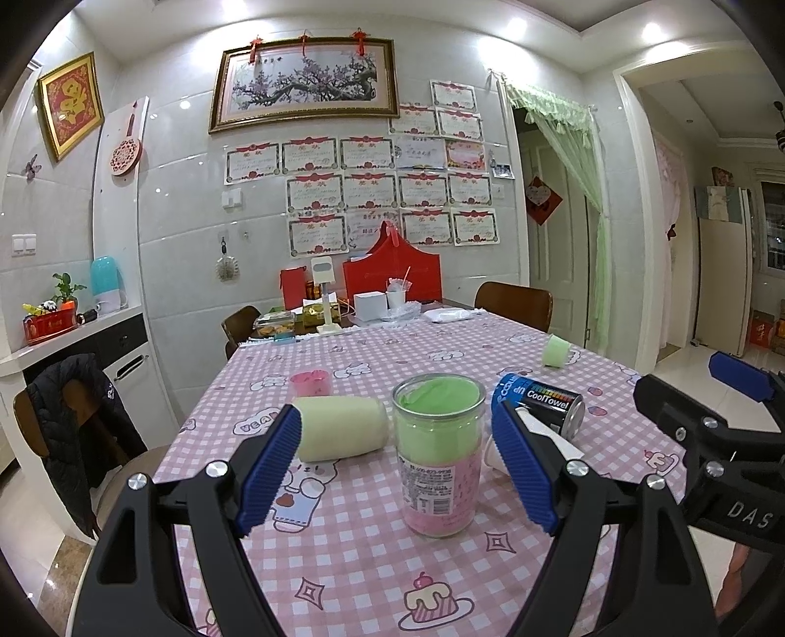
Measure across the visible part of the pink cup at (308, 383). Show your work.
Actual size ≈ 5.8 cm
Opposite edges: (291, 386), (331, 381)
Apparent size = √((331 − 291)² + (386 − 381)²) = 40 px
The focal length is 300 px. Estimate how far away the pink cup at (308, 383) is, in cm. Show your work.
Distance from the camera = focal length × actual size / apparent size = 300 × 5.8 / 40 = 43.5 cm
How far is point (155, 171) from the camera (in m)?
1.021
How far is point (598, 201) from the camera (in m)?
1.720
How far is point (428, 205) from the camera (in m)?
1.447
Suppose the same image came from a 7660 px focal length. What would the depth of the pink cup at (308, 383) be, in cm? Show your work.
Distance from the camera = focal length × actual size / apparent size = 7660 × 5.8 / 40 = 1110.7 cm
